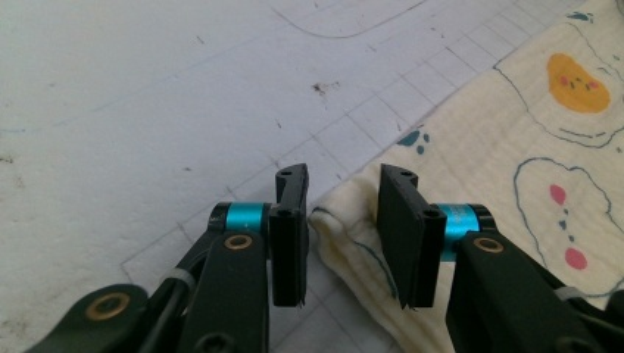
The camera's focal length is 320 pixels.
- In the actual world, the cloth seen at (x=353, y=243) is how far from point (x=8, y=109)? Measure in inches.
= 5.1
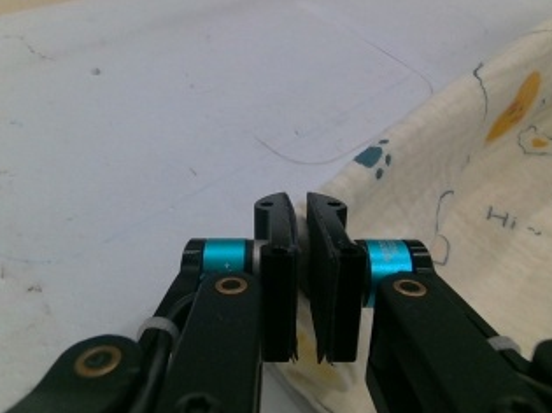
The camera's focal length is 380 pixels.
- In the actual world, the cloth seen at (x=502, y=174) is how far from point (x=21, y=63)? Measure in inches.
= 11.1
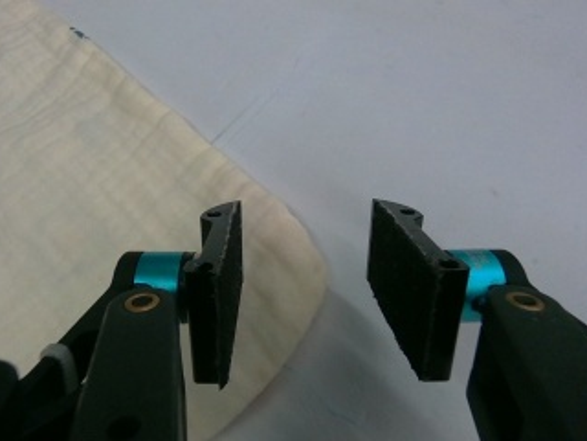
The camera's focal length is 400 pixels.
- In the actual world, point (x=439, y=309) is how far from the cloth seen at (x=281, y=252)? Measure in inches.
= 2.5
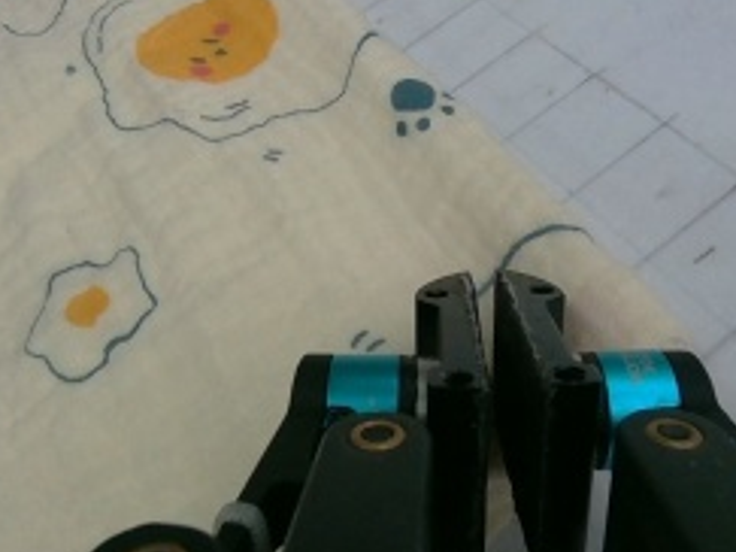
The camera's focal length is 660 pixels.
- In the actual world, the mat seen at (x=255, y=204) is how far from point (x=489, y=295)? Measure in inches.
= 2.4
